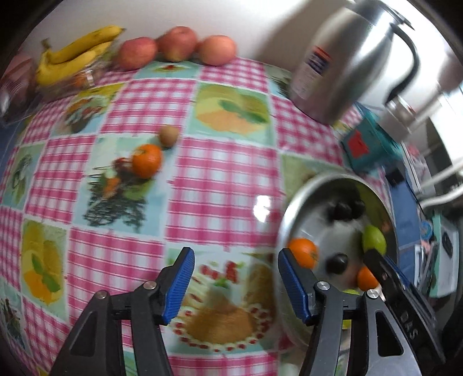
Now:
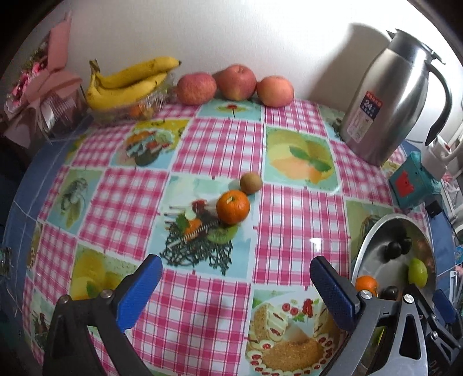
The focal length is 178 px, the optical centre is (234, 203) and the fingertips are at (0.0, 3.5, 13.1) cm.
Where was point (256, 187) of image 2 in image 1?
[173, 139]
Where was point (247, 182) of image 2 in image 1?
[164, 135]
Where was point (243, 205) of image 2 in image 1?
[153, 157]
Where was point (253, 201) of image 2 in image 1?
[170, 154]
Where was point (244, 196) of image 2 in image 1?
[157, 148]
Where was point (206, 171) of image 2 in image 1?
[129, 129]
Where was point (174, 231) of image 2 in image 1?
[96, 192]
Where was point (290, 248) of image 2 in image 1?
[209, 204]
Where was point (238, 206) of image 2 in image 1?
[147, 159]
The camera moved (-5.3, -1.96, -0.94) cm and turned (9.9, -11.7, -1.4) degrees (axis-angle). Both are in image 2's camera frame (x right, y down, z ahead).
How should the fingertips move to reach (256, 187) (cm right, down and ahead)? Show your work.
Match in image 1: (173, 139)
Lens distortion: too large to triangulate
Depth ≈ 20.6 cm
Right of the camera = (x − centre x) × depth / focal length = (256 − 234) × 20.6 / 178 = 2.5 cm
Down from the camera = (y − centre y) × depth / focal length = (187 − 203) × 20.6 / 178 = -1.9 cm
From the fingertips = (right, down, depth) − fingertips = (2.5, -1.9, 20.6) − (0.0, 3.5, 13.1) = (2.5, -5.4, 7.5) cm
Between the fingers? no
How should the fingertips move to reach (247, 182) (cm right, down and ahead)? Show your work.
Match in image 1: (164, 135)
Lens distortion: too large to triangulate
Depth ≈ 20.5 cm
Right of the camera = (x − centre x) × depth / focal length = (247 − 234) × 20.5 / 178 = 1.5 cm
Down from the camera = (y − centre y) × depth / focal length = (182 − 203) × 20.5 / 178 = -2.4 cm
From the fingertips = (right, down, depth) − fingertips = (1.5, -2.4, 20.5) − (0.0, 3.5, 13.1) = (1.5, -5.9, 7.4) cm
Between the fingers? no
